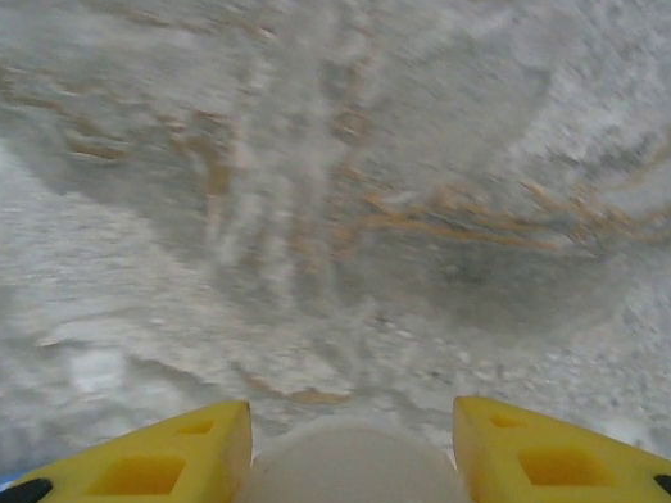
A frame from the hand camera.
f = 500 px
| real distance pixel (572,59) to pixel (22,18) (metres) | 0.201 |
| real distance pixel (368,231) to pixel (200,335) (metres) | 0.068 |
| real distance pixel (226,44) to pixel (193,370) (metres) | 0.112 |
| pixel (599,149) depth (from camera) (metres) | 0.137 |
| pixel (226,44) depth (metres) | 0.169 |
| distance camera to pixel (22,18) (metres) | 0.193 |
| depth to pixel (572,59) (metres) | 0.139 |
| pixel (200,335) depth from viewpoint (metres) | 0.171 |
